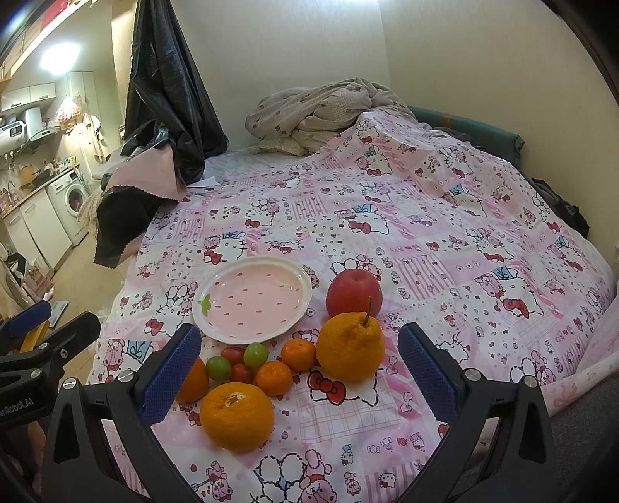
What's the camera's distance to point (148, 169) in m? About 0.603 meters.
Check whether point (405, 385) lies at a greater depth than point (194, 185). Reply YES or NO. NO.
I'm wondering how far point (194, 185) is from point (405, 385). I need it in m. About 0.937 meters.
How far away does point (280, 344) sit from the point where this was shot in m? About 0.323 meters.
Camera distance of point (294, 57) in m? About 1.274 meters.
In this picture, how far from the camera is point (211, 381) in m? About 0.275 meters.
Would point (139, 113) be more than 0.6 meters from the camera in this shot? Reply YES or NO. YES.
